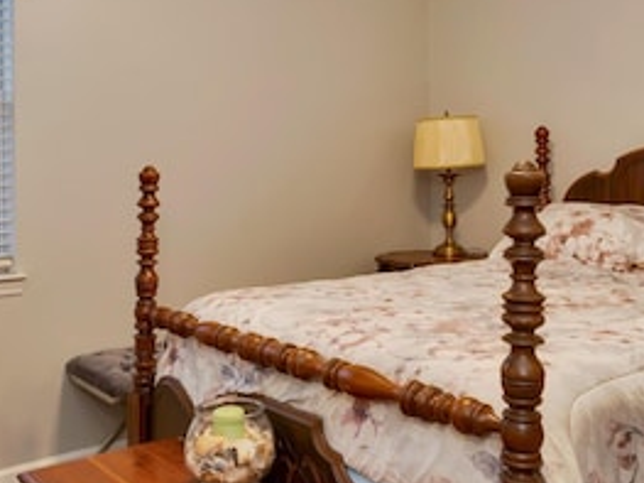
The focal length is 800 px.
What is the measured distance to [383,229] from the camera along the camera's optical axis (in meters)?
4.27

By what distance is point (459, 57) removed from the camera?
4270mm

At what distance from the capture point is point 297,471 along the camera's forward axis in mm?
1957

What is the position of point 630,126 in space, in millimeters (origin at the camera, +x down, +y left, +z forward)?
(-520, -1374, 3610)

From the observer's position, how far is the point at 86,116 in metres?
3.11

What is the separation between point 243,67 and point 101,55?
0.70 metres

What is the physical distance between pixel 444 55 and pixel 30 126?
2.32 meters

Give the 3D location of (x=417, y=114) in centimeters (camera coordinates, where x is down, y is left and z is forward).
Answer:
(-71, -52, 440)

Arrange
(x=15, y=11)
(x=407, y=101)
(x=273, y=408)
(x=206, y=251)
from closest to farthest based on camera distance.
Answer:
1. (x=273, y=408)
2. (x=15, y=11)
3. (x=206, y=251)
4. (x=407, y=101)

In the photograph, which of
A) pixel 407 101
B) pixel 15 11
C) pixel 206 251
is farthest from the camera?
pixel 407 101

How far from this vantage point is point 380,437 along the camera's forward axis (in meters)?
1.72

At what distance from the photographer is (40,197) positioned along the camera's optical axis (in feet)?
9.90

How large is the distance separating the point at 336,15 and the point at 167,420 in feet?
7.64

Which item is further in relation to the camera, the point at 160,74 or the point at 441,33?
the point at 441,33

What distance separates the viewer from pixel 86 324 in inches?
126

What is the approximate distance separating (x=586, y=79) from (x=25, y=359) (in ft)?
8.98

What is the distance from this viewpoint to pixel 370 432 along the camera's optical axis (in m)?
1.74

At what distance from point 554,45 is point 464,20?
0.57m

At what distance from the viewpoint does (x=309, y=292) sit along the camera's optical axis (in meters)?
2.50

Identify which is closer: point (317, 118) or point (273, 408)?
point (273, 408)

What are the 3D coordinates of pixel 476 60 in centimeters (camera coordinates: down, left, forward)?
(-95, -81, 419)

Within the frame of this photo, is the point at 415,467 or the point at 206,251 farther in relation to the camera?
the point at 206,251

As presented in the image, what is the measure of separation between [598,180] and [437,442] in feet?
7.90
